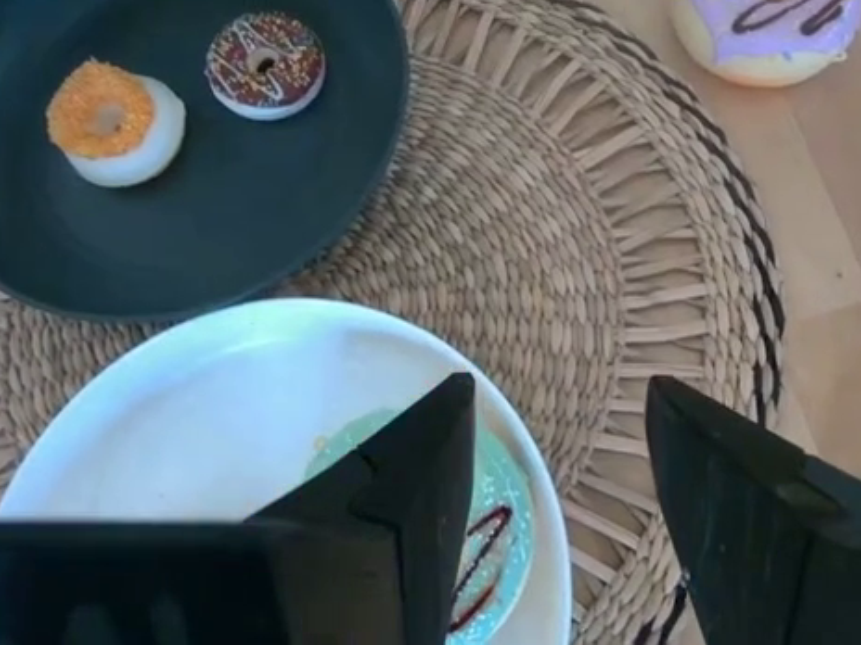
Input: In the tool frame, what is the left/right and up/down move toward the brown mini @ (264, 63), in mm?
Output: To center the brown mini @ (264, 63) on the tool axis, the gripper moves 114 mm left and 64 mm up.
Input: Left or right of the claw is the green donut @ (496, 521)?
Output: My answer: left.
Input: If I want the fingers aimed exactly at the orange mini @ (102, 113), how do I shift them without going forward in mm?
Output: Needs 170 mm left and 45 mm up to point at the orange mini @ (102, 113).
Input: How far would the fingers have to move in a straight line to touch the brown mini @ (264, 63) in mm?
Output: Close to 220 mm.
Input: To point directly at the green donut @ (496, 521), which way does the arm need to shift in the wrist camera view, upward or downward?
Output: It's down.
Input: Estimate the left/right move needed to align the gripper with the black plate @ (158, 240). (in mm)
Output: Maybe 155 mm left.
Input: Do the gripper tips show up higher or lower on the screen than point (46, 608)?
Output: In the 2D image, the gripper tips appear higher than point (46, 608).
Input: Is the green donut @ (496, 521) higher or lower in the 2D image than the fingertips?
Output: In the 2D image, the green donut @ (496, 521) appears lower than the fingertips.
